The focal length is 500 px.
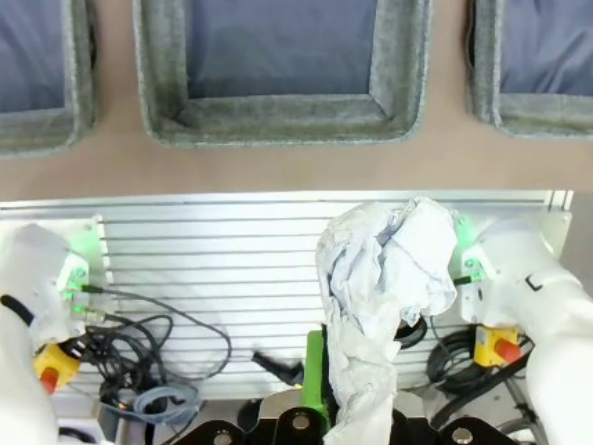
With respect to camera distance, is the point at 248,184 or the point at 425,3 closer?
the point at 425,3

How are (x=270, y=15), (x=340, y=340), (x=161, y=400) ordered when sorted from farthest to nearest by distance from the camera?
1. (x=161, y=400)
2. (x=270, y=15)
3. (x=340, y=340)

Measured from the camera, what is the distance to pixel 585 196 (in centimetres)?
171.9

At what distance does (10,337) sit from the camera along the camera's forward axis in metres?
0.560

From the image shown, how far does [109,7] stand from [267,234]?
1.421 feet

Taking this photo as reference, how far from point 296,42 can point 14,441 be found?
0.546m

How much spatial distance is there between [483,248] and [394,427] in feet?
2.531

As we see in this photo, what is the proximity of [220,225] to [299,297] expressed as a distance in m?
0.197

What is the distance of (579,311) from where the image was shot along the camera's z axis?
61.6 cm

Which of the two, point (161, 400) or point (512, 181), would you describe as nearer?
point (512, 181)

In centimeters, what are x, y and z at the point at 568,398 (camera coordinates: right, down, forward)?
(32.5, 21.1, 51.4)

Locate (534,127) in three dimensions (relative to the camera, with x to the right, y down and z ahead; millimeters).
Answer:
(279, -113, 539)

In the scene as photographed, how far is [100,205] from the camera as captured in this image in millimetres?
751

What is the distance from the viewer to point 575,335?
22.99 inches

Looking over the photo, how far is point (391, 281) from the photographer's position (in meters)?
0.133

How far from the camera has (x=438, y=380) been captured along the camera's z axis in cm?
98.9

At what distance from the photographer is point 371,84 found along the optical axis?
55.4cm

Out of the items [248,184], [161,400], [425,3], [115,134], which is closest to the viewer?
[425,3]

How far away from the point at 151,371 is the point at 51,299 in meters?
0.292

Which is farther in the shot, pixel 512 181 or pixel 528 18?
pixel 512 181

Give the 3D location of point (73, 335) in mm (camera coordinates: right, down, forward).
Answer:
(-389, 194, 801)

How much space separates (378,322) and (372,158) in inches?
19.45

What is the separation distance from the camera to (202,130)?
54.2 centimetres
